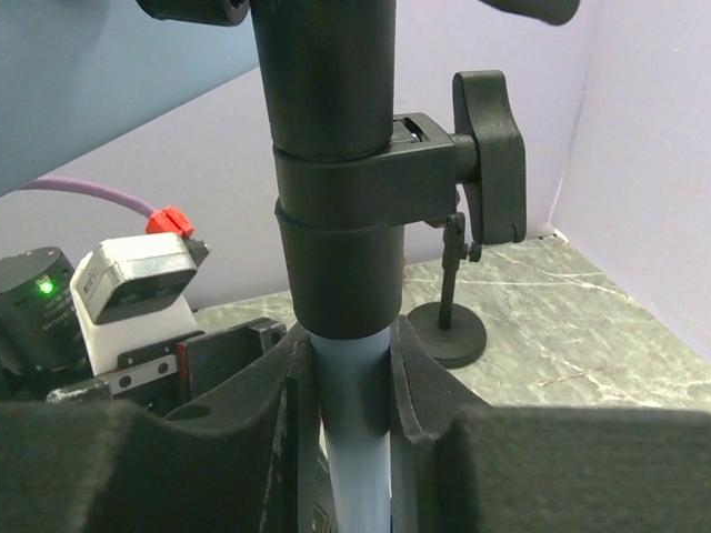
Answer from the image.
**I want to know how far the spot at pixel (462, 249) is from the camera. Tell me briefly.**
Looking through the camera, the spot at pixel (462, 249) is about 22.1 in away.

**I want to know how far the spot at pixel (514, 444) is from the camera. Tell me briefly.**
Looking through the camera, the spot at pixel (514, 444) is about 1.2 in away.

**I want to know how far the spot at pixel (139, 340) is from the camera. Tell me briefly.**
Looking through the camera, the spot at pixel (139, 340) is about 9.7 in away.

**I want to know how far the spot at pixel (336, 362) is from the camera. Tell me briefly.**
Looking through the camera, the spot at pixel (336, 362) is about 4.3 in away.

